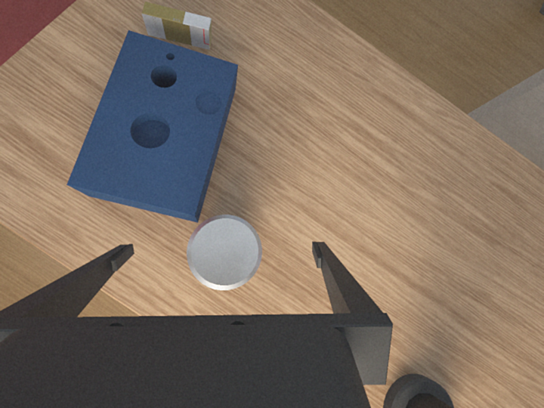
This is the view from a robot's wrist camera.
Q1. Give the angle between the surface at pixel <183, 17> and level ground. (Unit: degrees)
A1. 0 degrees

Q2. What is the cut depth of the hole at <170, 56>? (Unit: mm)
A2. 10 mm

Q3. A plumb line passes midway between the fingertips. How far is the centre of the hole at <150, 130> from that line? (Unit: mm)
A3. 161 mm

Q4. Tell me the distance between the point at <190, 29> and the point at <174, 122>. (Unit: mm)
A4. 148 mm

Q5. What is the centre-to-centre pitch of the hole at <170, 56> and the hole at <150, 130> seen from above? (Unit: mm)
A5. 98 mm

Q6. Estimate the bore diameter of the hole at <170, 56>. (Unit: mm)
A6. 10 mm

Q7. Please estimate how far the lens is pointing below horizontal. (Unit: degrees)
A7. 75 degrees

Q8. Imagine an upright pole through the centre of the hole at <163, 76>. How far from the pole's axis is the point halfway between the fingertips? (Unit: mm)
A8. 220 mm

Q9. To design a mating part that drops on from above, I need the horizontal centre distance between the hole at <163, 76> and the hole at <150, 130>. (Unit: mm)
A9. 70 mm

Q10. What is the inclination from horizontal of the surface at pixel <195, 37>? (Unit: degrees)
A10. 90 degrees

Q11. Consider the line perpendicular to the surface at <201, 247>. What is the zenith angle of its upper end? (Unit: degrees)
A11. 0 degrees

